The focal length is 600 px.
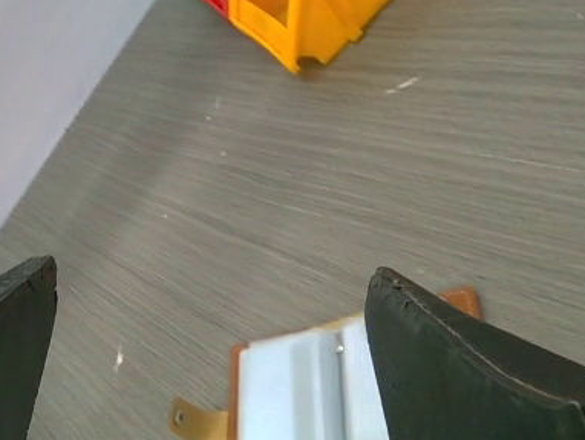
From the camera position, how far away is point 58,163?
66.5 cm

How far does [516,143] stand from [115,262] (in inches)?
13.06

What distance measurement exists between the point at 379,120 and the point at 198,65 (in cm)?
24.7

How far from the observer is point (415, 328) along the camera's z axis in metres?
0.116

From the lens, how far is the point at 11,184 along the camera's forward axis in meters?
0.723

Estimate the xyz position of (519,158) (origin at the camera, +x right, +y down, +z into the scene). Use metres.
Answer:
(0.127, -0.035, 0.354)

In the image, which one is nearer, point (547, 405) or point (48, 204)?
point (547, 405)

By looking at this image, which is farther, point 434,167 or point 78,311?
point 78,311

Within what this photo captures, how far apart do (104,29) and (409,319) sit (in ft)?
2.406

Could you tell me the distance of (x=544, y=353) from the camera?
0.321ft

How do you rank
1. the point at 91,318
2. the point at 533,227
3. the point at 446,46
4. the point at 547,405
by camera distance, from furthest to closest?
1. the point at 91,318
2. the point at 446,46
3. the point at 533,227
4. the point at 547,405

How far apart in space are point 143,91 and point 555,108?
424 mm

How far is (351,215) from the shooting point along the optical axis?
39.9cm

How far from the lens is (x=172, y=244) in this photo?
0.483m

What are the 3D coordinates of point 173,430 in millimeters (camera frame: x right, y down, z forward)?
(-75, 131, 371)

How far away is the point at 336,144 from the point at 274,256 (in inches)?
3.65

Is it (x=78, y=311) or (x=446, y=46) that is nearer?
(x=446, y=46)

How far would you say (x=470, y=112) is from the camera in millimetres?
388

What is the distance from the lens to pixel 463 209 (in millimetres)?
358

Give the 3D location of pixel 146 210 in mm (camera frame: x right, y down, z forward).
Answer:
(-131, -8, 526)

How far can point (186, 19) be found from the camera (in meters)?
0.662

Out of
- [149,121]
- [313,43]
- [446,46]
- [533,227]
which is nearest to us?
[533,227]

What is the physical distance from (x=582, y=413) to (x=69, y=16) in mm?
769
